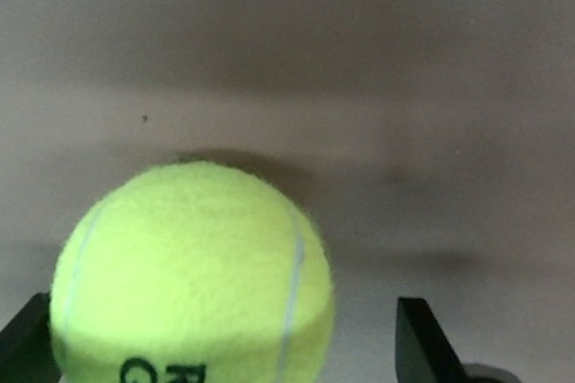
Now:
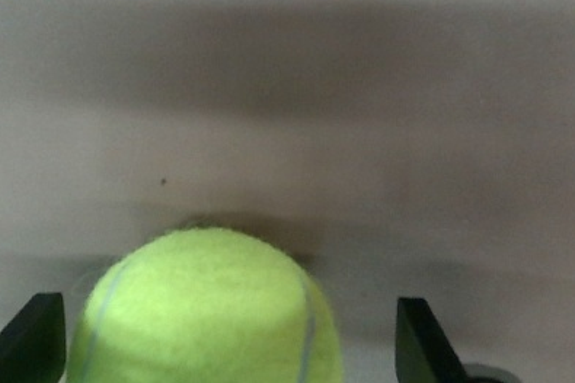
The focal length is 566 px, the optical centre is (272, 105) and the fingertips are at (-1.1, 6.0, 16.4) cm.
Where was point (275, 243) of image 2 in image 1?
[261, 174]
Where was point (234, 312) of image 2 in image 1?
[218, 240]
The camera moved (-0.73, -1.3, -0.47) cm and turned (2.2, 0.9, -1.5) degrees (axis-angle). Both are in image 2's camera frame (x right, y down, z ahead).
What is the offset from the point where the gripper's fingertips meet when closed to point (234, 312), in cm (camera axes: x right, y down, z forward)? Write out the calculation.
Same point in image 1: (218, 240)
Lens distortion: small
Without the rotation = (218, 240) rotated by (-2.2, -0.9, 1.5) degrees = (205, 262)
Parallax in y = 262 - 312 = -50 px
Pixels from centre = 262 - 105 = 157 px
Depth = (focal length * move down - pixels from centre * move ahead) / parallax = (566 * (-1.3) - 157 * (-0.47)) / (-50) = (-735.8 - (-73.79)) / (-50) = -662.01 / (-50) = 13.2 cm
Right of the camera = (x - centre x) * depth / focal length = (234 - 272) * 13.2 / 566 = -0.9 cm
Down from the camera = (y - centre y) * depth / focal length = (312 - 105) * 13.2 / 566 = 4.8 cm
From the fingertips = (right, down, depth) - fingertips = (-0.9, 4.8, 13.2) - (-1.1, 6.0, 16.4) = (0.2, -1.2, -3.2) cm
Between the fingers? maybe
